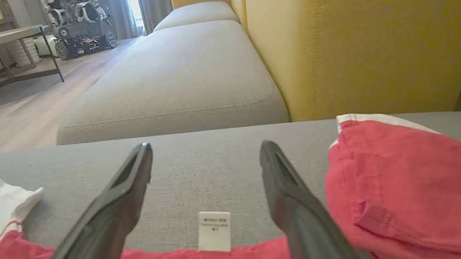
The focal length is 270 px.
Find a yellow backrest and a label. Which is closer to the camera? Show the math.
Yellow backrest: pixel (370, 14), depth ≈ 42.8 cm
Label: pixel (213, 230), depth ≈ 23.0 cm
Comparison: 23.0 < 42.8
Closer: label
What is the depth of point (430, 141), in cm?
23.1
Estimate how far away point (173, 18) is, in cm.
195.5
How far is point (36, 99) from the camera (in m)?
1.96
